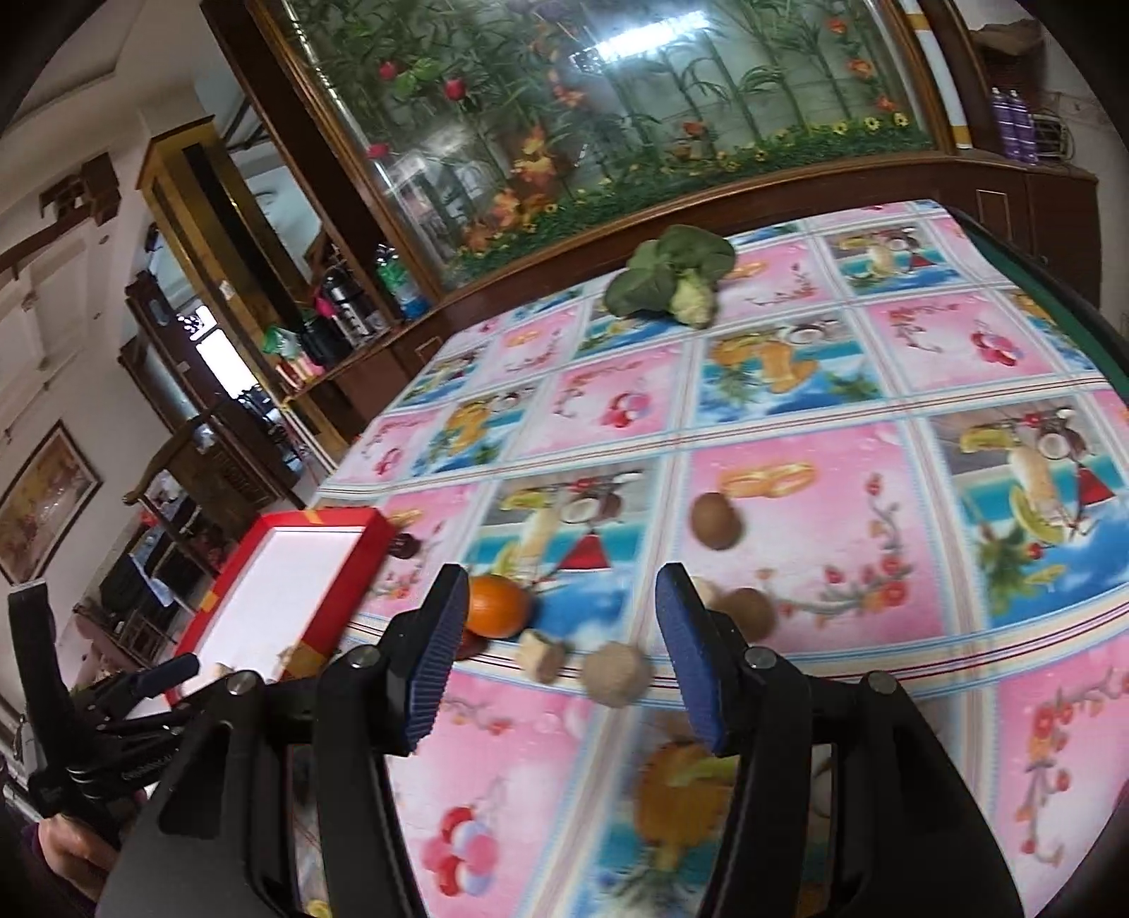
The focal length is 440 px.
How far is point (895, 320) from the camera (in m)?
0.242
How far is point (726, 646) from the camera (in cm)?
8.0
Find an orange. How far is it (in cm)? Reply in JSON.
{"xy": [499, 604], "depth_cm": 19.9}
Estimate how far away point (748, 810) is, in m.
0.041
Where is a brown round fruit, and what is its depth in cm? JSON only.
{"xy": [715, 524], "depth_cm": 18.2}
